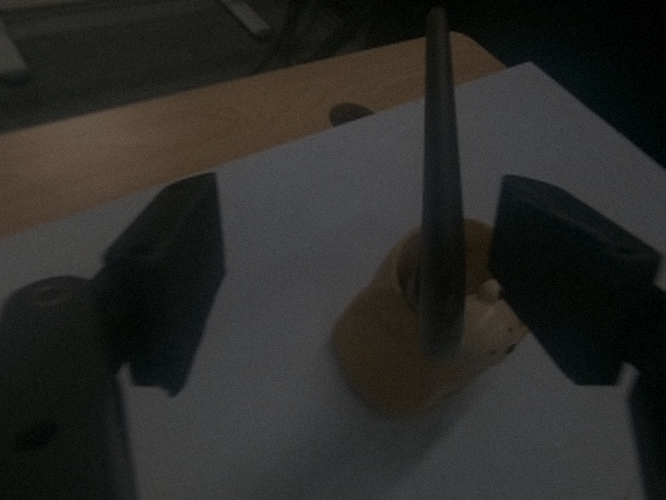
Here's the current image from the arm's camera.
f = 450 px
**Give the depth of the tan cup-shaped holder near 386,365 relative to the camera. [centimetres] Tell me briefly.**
I'd say 20.5 cm.

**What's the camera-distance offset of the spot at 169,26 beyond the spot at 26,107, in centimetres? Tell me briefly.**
It's 32.7 cm deeper.

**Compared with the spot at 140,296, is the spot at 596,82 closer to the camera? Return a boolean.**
False

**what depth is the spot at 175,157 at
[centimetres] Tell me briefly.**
Somewhere near 32.5 cm.

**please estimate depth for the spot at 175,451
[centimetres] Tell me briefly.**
About 20.2 cm.

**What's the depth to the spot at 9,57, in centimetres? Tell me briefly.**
About 115.6 cm from the camera.

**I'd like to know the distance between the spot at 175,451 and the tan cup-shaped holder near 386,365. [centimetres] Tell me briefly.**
Around 10.2 cm, point to point.

